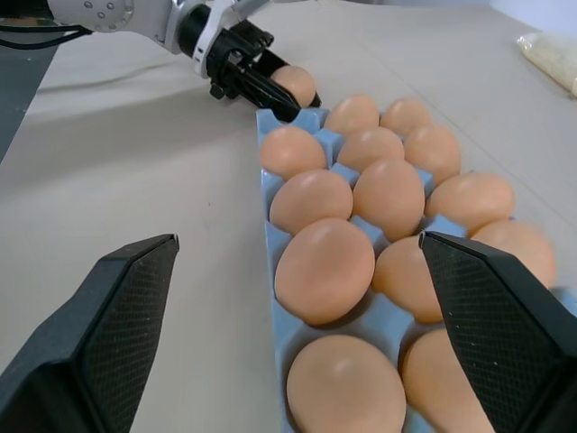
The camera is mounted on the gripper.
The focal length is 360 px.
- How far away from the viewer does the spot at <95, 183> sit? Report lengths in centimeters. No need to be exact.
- 26 cm, roughly.
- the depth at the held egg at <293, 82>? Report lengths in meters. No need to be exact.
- Approximately 0.31 m.
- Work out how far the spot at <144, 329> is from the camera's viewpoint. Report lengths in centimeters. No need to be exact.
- I'd estimate 8 cm.
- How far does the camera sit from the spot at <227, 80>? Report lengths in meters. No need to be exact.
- The spot at <227, 80> sits about 0.31 m away.
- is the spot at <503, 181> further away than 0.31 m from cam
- No.
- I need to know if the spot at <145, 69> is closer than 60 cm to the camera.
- Yes.
